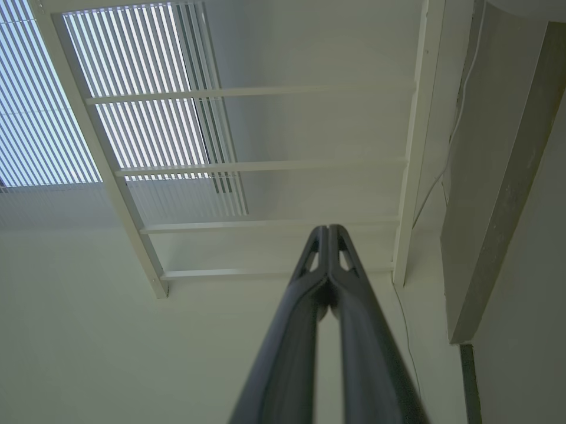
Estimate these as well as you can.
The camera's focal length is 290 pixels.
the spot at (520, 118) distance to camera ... 530 mm
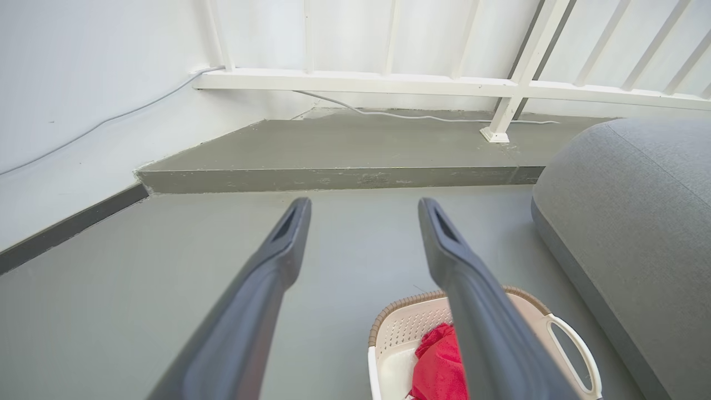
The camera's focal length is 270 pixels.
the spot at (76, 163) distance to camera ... 526 mm
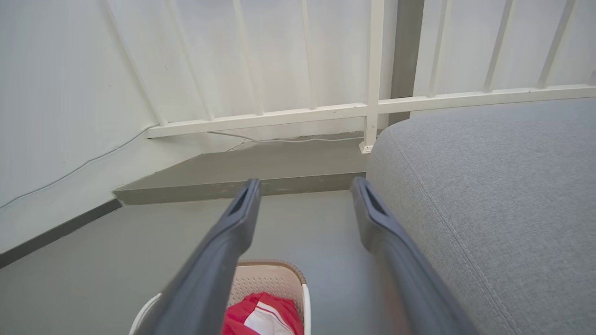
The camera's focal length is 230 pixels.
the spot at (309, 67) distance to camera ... 735 mm
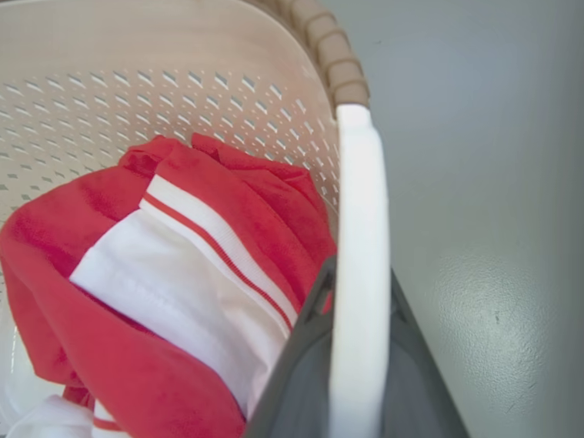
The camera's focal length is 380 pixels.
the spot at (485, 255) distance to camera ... 291 mm
